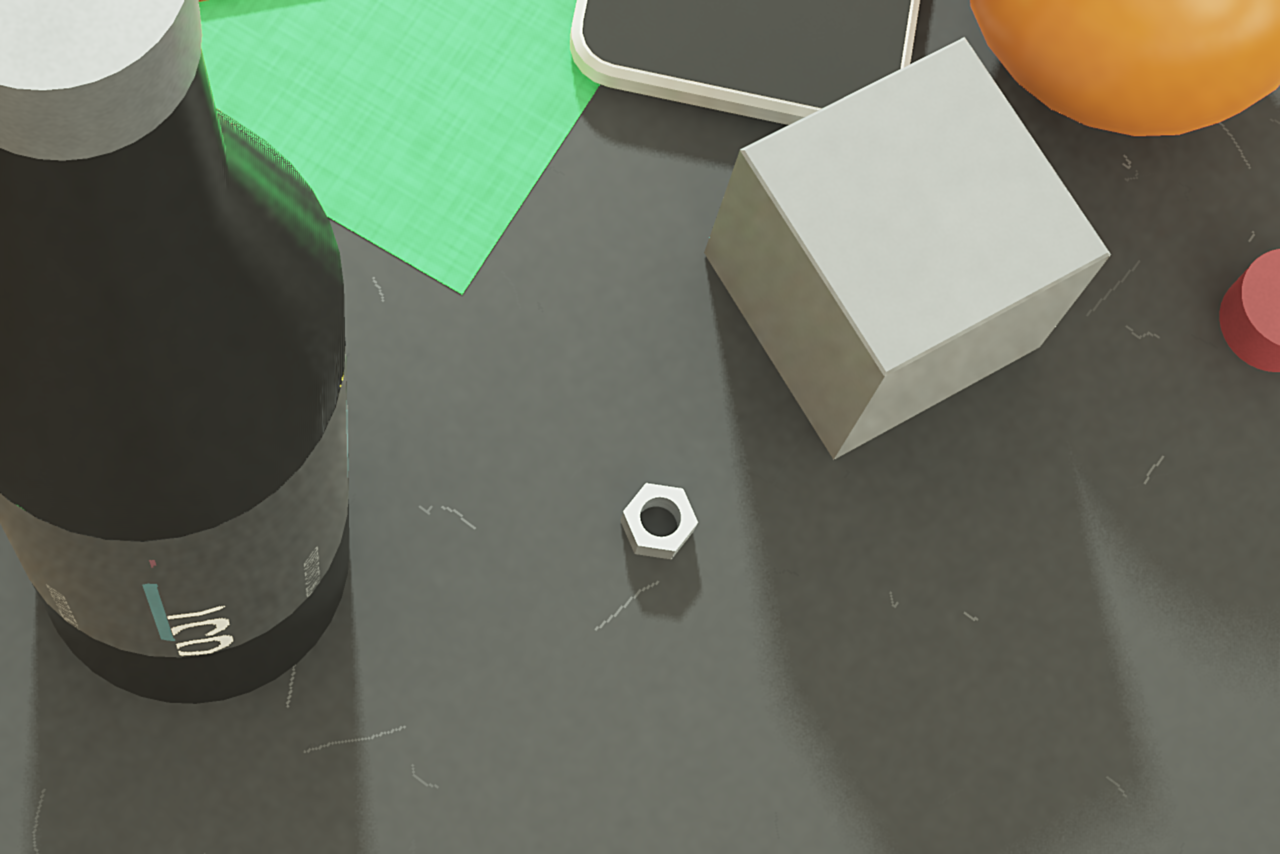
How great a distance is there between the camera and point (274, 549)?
37.7 cm

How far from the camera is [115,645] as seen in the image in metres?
0.415

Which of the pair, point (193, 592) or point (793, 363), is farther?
point (793, 363)

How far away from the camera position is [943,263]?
1.458 ft

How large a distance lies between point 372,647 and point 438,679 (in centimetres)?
1.4

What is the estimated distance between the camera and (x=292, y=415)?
0.330 m

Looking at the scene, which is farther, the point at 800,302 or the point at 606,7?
the point at 606,7

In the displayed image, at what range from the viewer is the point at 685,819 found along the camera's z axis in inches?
18.04

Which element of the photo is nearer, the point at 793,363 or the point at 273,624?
the point at 273,624

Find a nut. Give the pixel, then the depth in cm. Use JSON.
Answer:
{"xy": [668, 502], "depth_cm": 47.3}

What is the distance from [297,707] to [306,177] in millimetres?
111

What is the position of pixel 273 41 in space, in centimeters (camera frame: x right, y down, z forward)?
(-7.7, -8.1, 50.0)

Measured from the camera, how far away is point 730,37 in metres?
0.503

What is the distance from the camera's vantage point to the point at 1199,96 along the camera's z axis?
0.472 m

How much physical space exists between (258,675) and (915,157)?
15.8 centimetres

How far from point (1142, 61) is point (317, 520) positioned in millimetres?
189

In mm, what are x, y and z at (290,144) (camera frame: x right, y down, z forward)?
(-72, -58, 493)

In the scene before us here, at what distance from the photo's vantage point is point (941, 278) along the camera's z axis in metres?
0.444
